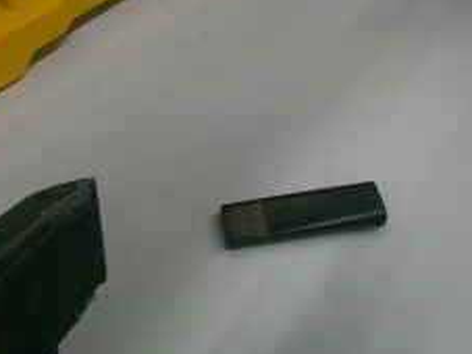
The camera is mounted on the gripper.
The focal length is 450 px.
length estimate for the small black USB stick: 6.0 cm
estimated width of the small black USB stick: 1.7 cm
the small black USB stick distance from lens: 16.9 cm
